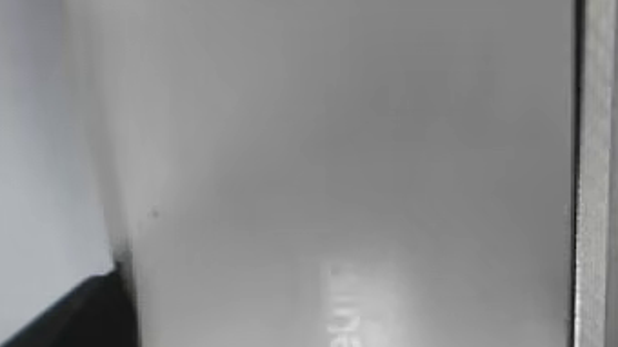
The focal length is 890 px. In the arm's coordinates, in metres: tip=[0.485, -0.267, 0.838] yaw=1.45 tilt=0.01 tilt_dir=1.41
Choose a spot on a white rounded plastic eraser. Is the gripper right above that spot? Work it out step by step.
White rounded plastic eraser: at (337, 193)
Where the gripper would land: (384, 328)
Error right in the picture ≈ -0.006 m
Error up in the picture ≈ 0.021 m
Picture right, in the arm's axes = (cos(yaw), sin(yaw)) = (cos(1.45), sin(1.45)) = (0.121, 0.993)
Picture up, in the arm's axes = (-sin(yaw), cos(yaw)) = (-0.993, 0.121)
Move = error right × picture right + error up × picture up = -0.006 × (0.121, 0.993) + 0.021 × (-0.993, 0.121) = (-0.022, -0.003) m
Target = tip + move = (0.485, -0.267) + (-0.022, -0.003) = (0.463, -0.270) m
Length of the move = √((-0.022)² + (-0.003)²) = 0.022 m
Lined up (within 0.02 m)? 0.022 ≥ 0.02, so no
